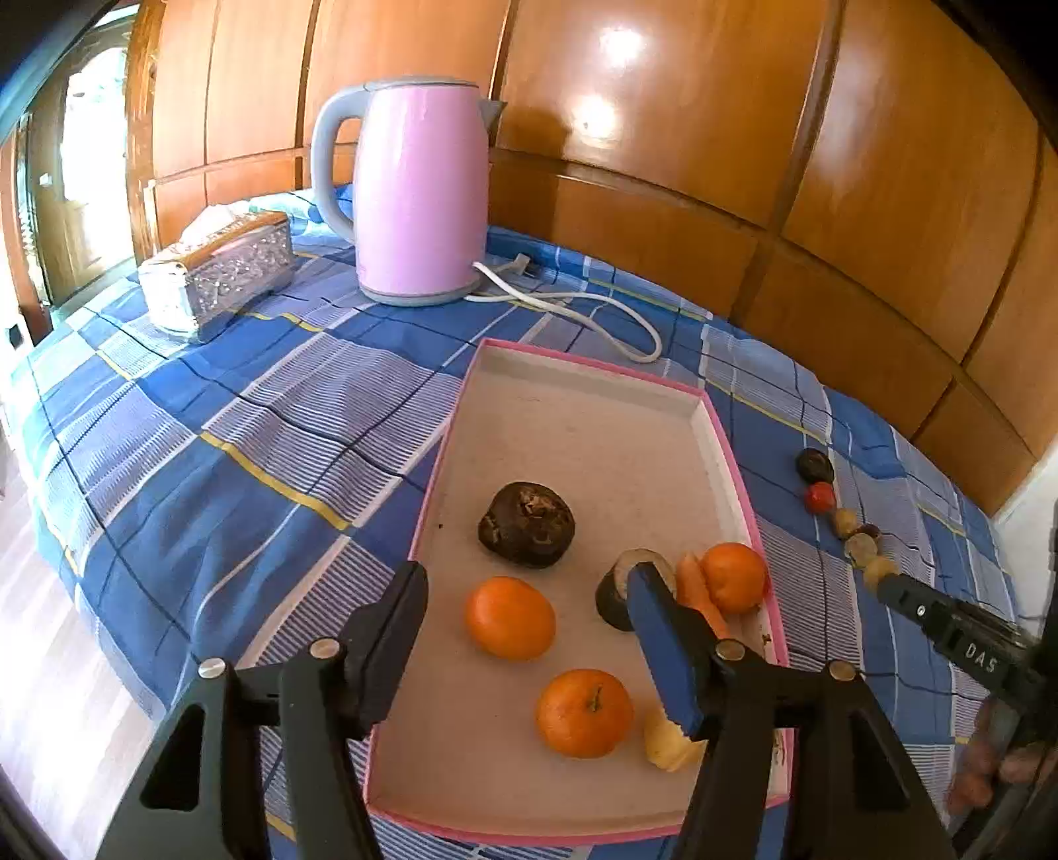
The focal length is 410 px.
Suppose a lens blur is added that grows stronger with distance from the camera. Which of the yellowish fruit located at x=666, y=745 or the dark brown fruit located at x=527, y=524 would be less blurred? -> The yellowish fruit
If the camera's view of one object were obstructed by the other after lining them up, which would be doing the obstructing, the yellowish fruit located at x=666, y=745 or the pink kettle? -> The yellowish fruit
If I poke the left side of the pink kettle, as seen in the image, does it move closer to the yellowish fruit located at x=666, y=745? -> Yes
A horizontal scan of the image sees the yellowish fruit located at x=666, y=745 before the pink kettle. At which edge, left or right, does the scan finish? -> Left
